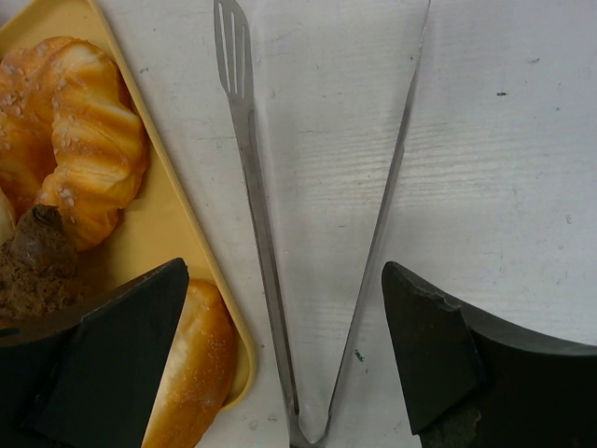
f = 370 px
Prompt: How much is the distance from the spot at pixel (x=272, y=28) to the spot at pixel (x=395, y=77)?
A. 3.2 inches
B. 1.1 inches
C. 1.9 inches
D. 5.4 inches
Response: A

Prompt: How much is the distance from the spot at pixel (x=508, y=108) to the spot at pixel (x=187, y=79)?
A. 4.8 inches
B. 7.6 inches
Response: B

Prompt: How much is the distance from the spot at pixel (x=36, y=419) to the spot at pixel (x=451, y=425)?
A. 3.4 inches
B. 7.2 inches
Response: A

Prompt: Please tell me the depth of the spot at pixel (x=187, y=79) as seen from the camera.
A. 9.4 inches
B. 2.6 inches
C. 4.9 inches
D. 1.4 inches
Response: A

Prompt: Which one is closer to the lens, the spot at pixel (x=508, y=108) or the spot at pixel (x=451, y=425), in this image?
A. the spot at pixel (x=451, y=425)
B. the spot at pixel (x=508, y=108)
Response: A

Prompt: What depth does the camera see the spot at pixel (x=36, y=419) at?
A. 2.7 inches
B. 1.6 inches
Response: A

